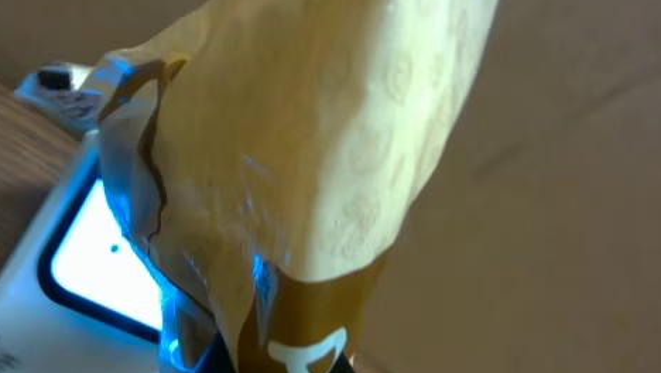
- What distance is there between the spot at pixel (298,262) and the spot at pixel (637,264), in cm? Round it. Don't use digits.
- Twenty-nine centimetres.
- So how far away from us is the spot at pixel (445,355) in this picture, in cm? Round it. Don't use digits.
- Thirty-seven centimetres.
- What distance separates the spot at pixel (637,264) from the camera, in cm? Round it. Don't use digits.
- Twenty-nine centimetres.
